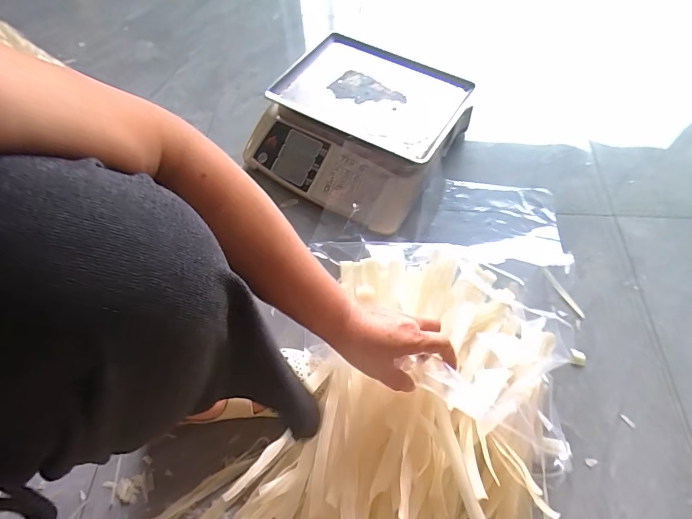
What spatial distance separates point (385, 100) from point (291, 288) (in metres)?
0.51

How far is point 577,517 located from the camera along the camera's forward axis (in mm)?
504

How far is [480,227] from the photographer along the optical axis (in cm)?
72.6

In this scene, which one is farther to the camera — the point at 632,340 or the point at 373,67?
the point at 373,67

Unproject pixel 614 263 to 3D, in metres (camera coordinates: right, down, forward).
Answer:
(0.460, 0.006, 0.682)

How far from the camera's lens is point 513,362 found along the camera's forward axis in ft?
1.69

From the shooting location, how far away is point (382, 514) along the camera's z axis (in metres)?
0.43

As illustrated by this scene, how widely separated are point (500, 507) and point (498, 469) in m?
0.04

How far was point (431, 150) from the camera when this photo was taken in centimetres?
66.7

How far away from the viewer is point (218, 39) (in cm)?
99.6

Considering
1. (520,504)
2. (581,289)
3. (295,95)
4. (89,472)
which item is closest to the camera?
(520,504)

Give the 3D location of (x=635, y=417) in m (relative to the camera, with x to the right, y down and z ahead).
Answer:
(0.406, 0.221, 0.563)

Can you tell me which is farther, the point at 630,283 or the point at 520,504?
the point at 630,283

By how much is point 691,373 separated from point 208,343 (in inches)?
27.50

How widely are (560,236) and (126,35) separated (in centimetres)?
114.1

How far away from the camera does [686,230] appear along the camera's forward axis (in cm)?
71.0

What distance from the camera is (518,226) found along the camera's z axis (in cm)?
71.5

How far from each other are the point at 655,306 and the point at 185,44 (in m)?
1.28

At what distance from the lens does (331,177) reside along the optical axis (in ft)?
2.35

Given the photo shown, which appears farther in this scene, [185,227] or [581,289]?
[581,289]

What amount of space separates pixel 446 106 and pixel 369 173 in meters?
0.19

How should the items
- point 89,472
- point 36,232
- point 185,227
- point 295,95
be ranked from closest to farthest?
1. point 36,232
2. point 185,227
3. point 89,472
4. point 295,95

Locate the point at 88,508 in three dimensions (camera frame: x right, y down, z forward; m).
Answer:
(-0.328, 0.317, 0.534)
